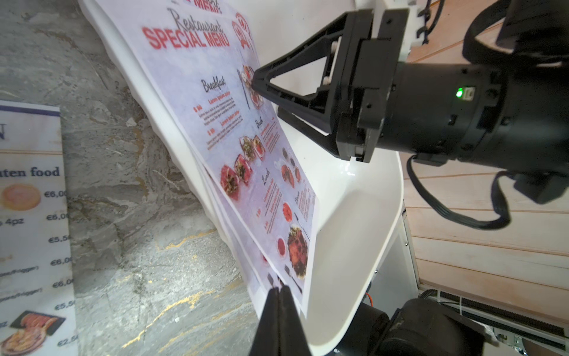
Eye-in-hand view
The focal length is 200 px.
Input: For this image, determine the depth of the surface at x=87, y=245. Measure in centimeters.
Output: 12.5 cm.
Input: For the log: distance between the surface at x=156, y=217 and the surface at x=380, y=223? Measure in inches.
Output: 9.7 in.
